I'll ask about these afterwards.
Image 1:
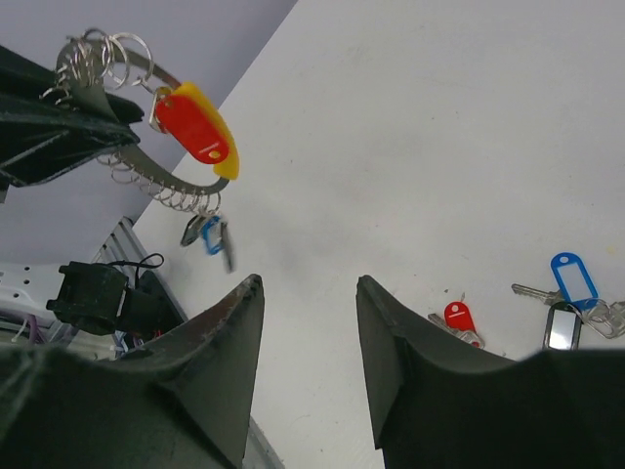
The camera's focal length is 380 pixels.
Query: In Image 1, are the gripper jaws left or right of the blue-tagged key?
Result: left
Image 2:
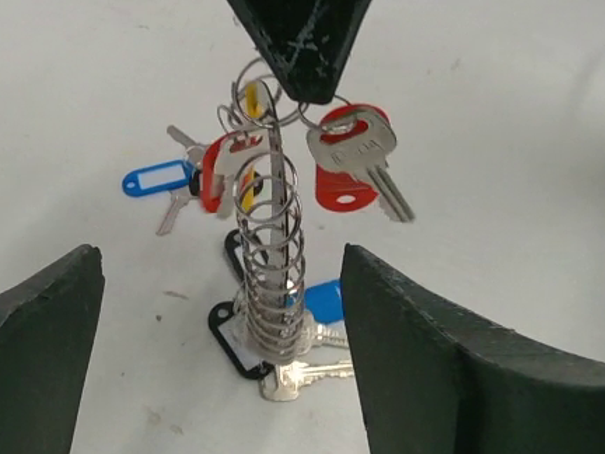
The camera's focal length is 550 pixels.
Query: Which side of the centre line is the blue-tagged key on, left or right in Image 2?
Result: left
